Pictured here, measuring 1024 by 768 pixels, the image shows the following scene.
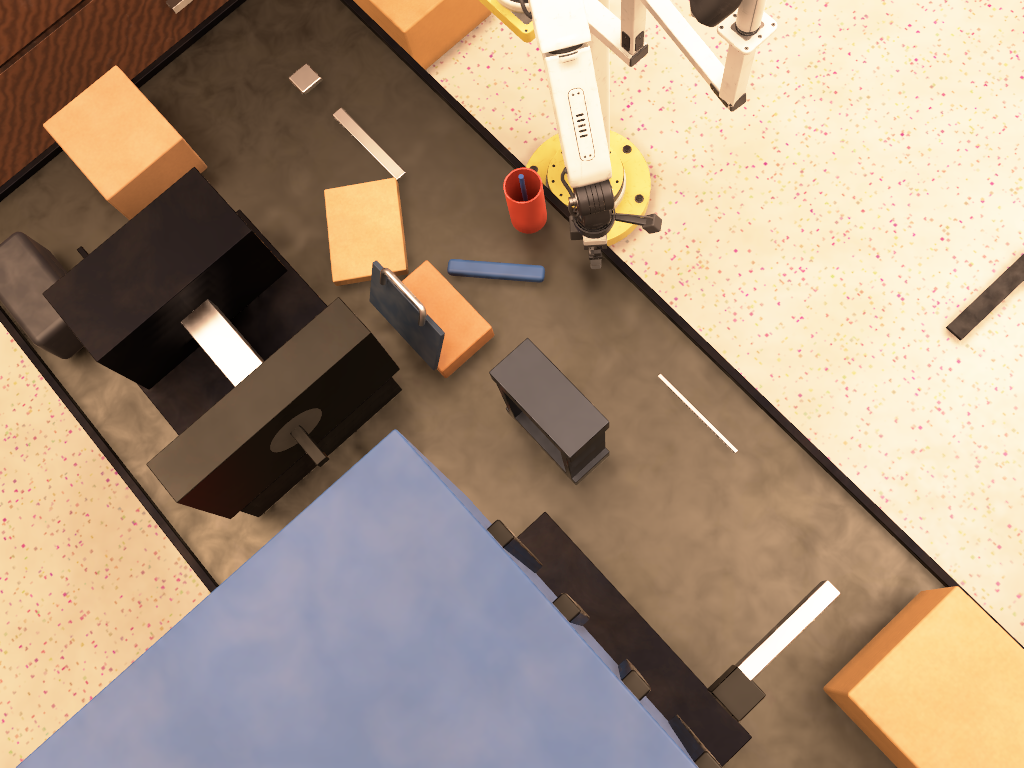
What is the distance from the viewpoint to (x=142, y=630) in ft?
8.334

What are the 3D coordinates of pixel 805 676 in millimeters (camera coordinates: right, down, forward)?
(472, 471, 1546)

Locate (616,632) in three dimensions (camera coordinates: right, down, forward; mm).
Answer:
(169, 403, 1558)

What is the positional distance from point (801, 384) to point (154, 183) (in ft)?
5.416

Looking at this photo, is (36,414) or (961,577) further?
(36,414)

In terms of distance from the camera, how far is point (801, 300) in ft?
8.491

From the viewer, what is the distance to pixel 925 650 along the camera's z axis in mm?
1379

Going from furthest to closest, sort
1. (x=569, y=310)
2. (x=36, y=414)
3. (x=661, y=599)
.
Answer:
(x=36, y=414)
(x=569, y=310)
(x=661, y=599)

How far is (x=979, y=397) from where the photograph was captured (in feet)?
8.126

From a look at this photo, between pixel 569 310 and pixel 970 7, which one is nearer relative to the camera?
pixel 569 310

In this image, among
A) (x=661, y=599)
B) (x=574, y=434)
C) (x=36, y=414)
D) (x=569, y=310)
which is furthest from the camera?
(x=36, y=414)

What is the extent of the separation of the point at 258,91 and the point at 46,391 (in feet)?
4.294

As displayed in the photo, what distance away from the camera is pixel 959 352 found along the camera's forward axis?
251.1 cm

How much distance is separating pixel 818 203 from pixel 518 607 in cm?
234.1

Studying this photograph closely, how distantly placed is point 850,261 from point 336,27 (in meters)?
1.485

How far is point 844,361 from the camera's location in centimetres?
253.5

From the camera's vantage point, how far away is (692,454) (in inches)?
65.08

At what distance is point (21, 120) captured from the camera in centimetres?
263.3

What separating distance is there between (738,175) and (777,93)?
280mm

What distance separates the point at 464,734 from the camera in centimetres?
54.6

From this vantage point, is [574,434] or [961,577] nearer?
[574,434]

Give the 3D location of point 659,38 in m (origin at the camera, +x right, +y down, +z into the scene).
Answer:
(0.434, -1.018, 2.830)

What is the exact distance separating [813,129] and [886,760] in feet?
5.897
